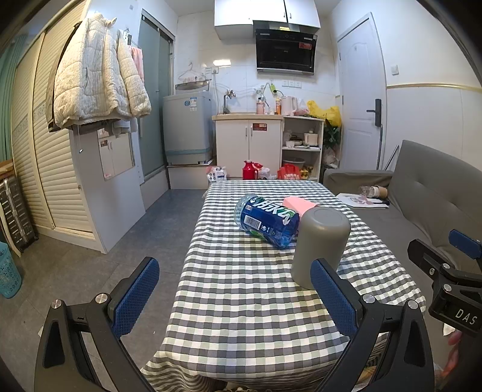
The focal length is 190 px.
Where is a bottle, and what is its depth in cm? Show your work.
Pixel: (260, 216)
Edges: (257, 236), (274, 202)
Size in pixels = sqrt((274 - 257)^2 + (236 - 202)^2) = 38 px
Real size ≈ 6.7 cm
Depth = focal length * real size / size in pixels = 190 * 6.7 / 38 = 33.5 cm
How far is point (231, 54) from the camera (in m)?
1.773
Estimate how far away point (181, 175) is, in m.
2.019
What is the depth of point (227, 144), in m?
1.917
